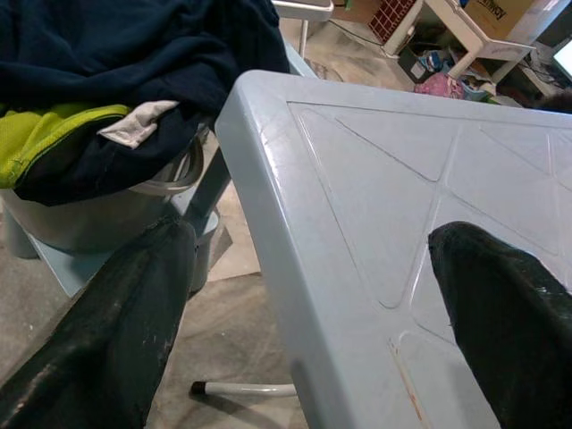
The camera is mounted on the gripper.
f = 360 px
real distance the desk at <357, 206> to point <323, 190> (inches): 0.9
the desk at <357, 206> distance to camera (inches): 7.8
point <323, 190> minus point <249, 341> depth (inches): -28.1
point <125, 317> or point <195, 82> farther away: point <195, 82>
